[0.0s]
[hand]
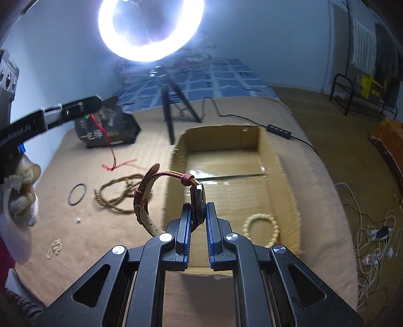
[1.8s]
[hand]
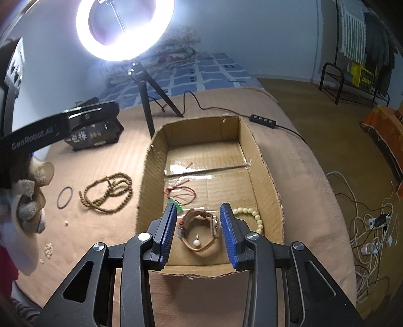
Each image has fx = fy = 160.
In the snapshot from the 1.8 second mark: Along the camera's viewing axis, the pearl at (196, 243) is 196 mm out.
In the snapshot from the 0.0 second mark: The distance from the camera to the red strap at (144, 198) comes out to 135 mm.
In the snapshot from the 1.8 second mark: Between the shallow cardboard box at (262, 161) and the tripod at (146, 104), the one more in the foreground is the shallow cardboard box.
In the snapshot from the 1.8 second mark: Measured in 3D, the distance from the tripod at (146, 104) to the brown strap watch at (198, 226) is 302 mm.
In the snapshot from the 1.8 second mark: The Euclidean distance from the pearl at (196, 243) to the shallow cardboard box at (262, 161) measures 148 mm.
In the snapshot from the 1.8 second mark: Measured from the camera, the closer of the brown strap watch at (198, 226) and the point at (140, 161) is the brown strap watch at (198, 226).
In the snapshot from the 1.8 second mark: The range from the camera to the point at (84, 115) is 103 mm.
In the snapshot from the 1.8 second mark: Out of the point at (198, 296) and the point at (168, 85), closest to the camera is the point at (198, 296).
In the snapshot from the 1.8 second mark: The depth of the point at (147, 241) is 65 mm.
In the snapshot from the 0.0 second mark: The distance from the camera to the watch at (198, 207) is 108 mm.
